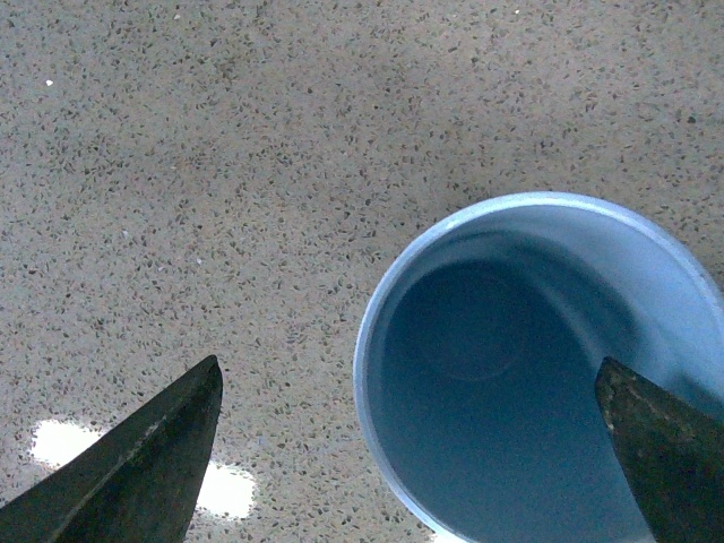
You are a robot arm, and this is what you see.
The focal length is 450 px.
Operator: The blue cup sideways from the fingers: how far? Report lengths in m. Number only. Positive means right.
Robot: 0.048
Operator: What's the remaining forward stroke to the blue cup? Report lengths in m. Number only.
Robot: 0.082
